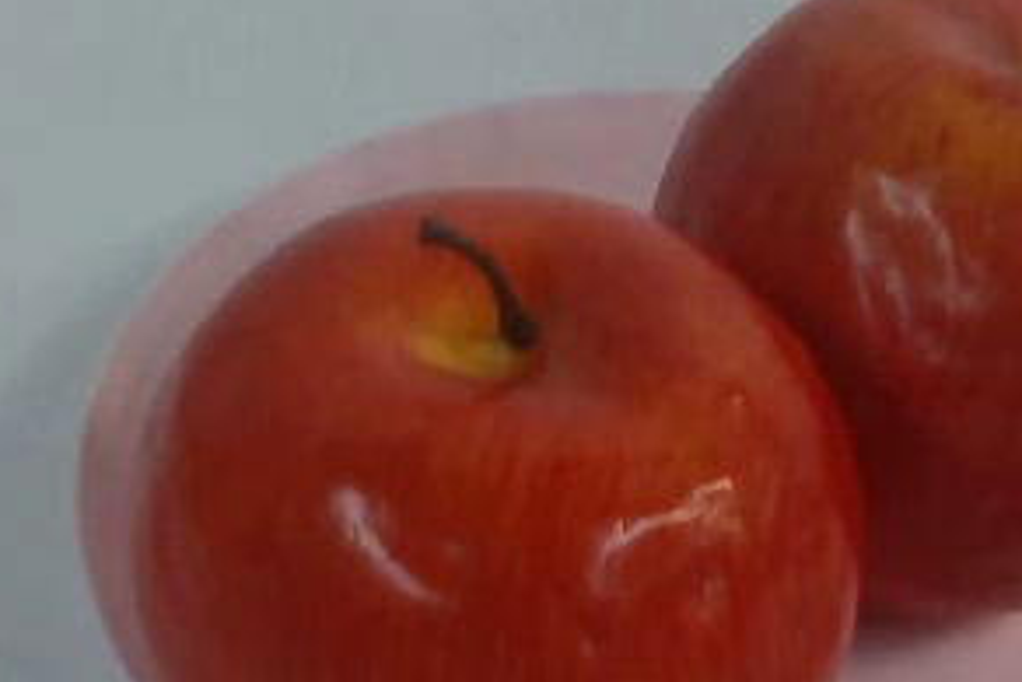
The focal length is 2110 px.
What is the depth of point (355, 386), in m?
0.21
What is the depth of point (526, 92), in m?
0.39
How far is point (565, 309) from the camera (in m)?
0.22
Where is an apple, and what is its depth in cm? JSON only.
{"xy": [502, 540], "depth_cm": 20.1}
